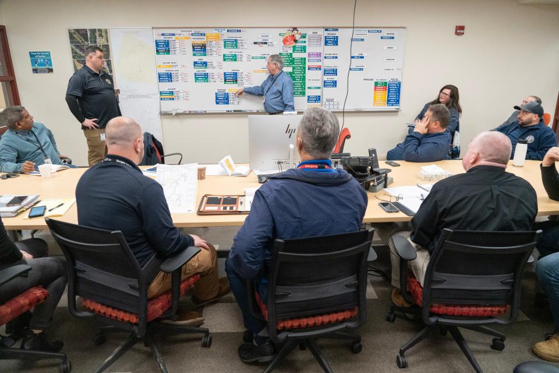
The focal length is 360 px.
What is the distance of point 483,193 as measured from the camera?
5.43 ft

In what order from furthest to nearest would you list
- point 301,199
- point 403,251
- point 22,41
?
1. point 22,41
2. point 403,251
3. point 301,199

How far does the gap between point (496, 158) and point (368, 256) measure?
31.6 inches

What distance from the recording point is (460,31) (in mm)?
4664

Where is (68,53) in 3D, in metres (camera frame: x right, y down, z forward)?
(-2.62, -1.65, 4.47)

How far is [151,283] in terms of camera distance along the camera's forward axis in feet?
5.56

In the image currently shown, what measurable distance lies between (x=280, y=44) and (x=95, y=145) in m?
2.62

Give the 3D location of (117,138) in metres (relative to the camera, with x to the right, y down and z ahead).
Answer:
(-0.75, -0.22, 1.67)

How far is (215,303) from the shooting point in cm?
236

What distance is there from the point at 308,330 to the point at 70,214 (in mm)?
1478

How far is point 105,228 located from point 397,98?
4285mm

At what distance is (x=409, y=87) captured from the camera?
4836 millimetres

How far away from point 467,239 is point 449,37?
4098mm

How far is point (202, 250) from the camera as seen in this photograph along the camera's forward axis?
2.05 m

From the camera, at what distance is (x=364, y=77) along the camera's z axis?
477 centimetres

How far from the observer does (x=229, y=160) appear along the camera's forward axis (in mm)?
2781

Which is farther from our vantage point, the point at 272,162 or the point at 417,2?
the point at 417,2

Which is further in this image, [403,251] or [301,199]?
[403,251]

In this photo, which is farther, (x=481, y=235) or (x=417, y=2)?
(x=417, y=2)

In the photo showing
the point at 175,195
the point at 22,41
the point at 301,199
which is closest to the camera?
the point at 301,199

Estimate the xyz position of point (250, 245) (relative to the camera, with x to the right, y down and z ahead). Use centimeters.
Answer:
(-12, 24, 145)

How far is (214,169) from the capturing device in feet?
9.54

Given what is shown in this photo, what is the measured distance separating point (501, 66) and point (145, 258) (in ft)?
17.0
